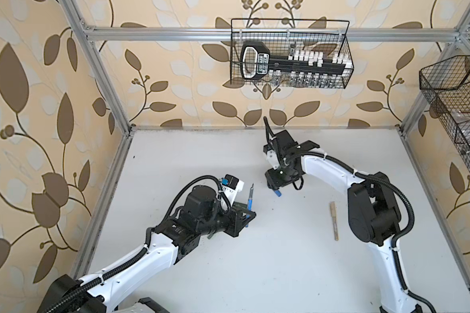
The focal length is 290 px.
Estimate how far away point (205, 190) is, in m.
0.662
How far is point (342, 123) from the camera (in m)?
1.240
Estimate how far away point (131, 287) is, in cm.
49.4
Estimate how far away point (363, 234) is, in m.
0.594
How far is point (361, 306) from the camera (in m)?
0.816
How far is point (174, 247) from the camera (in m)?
0.573
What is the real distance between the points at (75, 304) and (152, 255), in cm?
13.4
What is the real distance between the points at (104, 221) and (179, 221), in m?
0.465
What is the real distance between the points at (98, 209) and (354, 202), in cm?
88.2
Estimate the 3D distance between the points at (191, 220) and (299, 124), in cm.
76.8
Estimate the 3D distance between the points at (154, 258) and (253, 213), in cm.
32.0
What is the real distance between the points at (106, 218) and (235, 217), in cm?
52.6
